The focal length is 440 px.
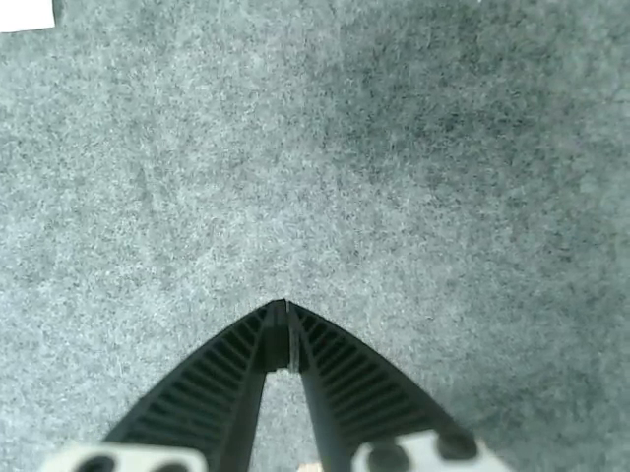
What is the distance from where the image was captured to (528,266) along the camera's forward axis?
0.198 m

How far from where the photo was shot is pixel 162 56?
18.1 cm

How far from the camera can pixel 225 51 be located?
7.08 inches

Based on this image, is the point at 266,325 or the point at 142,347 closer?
the point at 266,325

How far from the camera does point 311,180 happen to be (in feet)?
0.631

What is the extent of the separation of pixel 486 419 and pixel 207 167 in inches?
6.86

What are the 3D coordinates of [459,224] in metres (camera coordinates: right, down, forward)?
(0.063, -0.005, 0.195)

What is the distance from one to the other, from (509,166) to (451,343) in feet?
0.274

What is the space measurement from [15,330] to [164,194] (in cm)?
10.5

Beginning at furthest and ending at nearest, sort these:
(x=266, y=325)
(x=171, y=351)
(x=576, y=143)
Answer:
(x=171, y=351)
(x=576, y=143)
(x=266, y=325)

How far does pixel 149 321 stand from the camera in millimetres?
213

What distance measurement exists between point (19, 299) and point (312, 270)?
5.58 inches

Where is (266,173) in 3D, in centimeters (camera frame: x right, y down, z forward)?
(-2.1, -2.7, 19.2)

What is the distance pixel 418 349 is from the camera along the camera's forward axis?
208 mm

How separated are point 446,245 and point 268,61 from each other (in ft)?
0.357

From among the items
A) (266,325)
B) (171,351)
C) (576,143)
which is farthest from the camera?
(171,351)

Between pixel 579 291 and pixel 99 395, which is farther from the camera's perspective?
pixel 99 395

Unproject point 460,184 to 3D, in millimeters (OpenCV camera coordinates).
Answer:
(62, -22, 190)

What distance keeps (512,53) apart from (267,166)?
10.8 centimetres

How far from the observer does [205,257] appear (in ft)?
0.667

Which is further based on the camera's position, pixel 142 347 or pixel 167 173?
pixel 142 347

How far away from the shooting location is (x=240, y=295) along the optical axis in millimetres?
207

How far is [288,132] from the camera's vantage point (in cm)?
18.8
